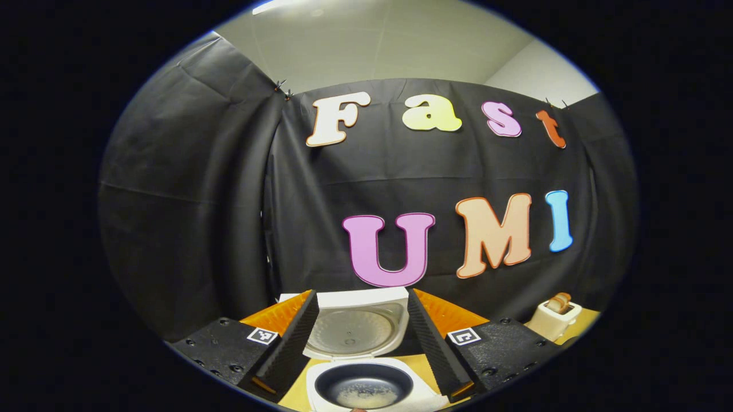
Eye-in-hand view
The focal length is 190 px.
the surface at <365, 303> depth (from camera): 25.9 centimetres.
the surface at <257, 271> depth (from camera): 48.7 centimetres.
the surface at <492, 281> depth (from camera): 48.5 centimetres.
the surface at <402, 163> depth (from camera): 57.7 centimetres.
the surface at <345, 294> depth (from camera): 27.7 centimetres.
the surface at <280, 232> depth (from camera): 56.8 centimetres.
